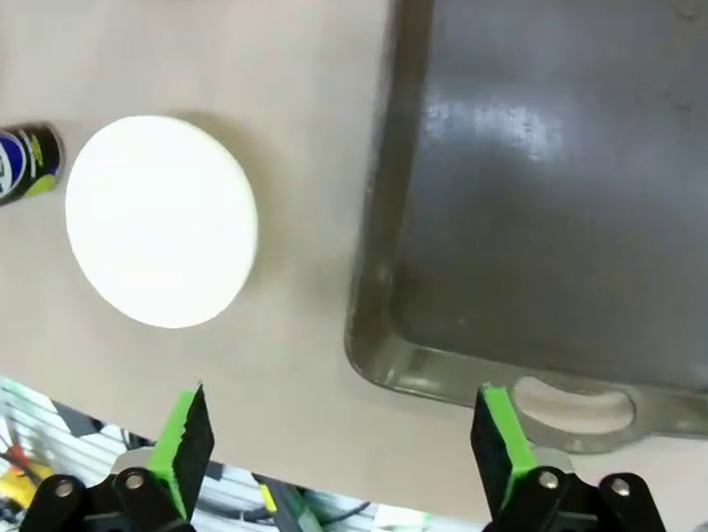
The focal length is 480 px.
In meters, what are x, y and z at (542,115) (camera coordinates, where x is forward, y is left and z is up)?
(0.224, -0.095, 0.075)

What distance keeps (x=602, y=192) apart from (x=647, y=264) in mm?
52

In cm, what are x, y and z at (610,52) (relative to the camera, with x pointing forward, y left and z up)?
(20.5, -13.1, 10.7)

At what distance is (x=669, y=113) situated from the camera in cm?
20.9

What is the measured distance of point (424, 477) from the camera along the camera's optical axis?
316mm

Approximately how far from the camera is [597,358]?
0.264 metres

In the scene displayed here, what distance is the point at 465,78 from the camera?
0.737 ft

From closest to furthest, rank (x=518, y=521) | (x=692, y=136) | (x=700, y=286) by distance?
(x=518, y=521) < (x=692, y=136) < (x=700, y=286)

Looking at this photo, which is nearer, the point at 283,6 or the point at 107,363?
the point at 283,6

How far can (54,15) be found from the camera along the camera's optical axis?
246 mm

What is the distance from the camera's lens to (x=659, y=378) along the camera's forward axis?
0.262 meters

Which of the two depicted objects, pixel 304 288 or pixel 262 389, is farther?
pixel 262 389

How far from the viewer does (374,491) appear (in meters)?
0.328

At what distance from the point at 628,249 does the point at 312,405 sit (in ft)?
0.709

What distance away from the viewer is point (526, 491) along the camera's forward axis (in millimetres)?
96

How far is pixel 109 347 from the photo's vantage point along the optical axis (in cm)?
32.5

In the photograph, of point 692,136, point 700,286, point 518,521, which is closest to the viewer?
point 518,521

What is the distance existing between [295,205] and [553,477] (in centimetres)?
20.1

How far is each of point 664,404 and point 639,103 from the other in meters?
0.186

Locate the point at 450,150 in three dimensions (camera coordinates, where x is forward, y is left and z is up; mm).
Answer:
(239, -49, 58)

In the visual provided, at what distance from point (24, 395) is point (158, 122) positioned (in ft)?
1.939

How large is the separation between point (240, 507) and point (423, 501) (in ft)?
1.115
